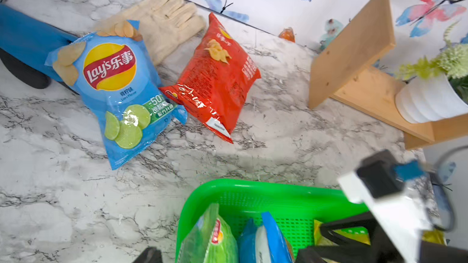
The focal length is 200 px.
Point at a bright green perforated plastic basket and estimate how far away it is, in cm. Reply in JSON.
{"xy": [296, 204], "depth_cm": 38.5}
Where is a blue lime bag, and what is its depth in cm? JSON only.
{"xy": [117, 83], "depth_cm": 31.3}
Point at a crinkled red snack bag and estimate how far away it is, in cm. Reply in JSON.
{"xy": [220, 74], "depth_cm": 38.3}
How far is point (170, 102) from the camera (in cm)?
37.3
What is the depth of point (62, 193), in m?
0.322
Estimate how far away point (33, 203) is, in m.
0.308
